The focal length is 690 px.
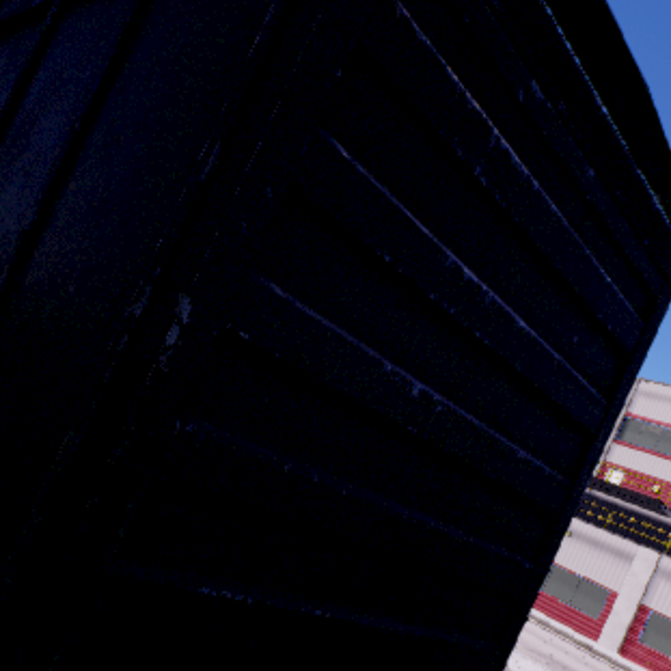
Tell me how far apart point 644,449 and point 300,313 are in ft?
142

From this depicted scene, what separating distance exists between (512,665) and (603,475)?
28733 mm

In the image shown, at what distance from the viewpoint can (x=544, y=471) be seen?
3775mm

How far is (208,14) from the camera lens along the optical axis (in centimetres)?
296

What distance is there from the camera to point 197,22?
2999 mm

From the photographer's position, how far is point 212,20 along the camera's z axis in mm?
2904

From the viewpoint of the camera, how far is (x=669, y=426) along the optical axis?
133 ft

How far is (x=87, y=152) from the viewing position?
328 centimetres

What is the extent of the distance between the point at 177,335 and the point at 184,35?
151 centimetres

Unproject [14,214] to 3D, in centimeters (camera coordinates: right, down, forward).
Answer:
(-165, -59, 365)

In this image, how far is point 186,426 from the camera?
88.0 inches

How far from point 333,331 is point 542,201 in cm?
131

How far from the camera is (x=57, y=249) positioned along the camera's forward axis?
3.07 m

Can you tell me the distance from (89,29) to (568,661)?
24.2 m

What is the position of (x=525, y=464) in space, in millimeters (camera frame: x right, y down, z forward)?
(1018, 709, 3630)

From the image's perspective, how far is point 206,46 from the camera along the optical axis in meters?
2.85

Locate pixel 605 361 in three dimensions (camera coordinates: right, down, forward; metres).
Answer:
(1.57, 0.18, 4.03)
